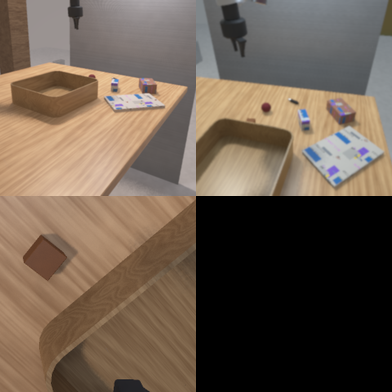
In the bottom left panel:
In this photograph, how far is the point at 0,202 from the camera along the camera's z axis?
379 millimetres

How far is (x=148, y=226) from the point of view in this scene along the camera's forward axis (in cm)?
41.8

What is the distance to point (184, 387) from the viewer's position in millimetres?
476

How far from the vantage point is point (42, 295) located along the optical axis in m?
0.41

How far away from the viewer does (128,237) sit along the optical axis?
1.368 ft

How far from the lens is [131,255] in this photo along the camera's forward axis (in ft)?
1.37
